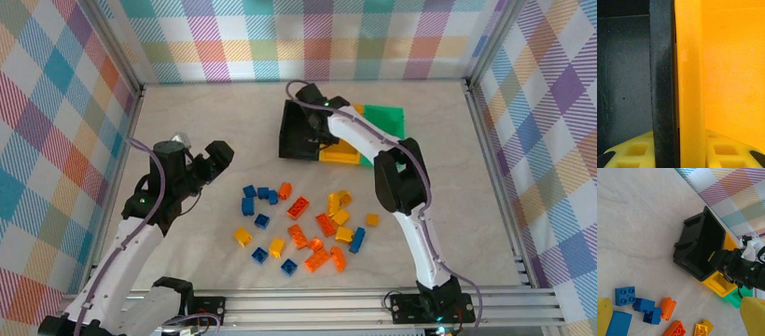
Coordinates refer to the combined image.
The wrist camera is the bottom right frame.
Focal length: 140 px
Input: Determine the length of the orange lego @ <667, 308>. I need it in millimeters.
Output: around 48 millimeters
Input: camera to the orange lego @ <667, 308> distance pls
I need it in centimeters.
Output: Looks like 29.8 centimeters.
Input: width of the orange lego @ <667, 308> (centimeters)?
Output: Somewhere near 3.3 centimeters.
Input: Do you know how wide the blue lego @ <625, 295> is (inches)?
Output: About 1.4 inches across.
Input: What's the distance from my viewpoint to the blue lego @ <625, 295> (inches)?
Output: I'd say 9.9 inches.
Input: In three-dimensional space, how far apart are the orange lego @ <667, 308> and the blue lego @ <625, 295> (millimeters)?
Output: It's about 98 millimeters.
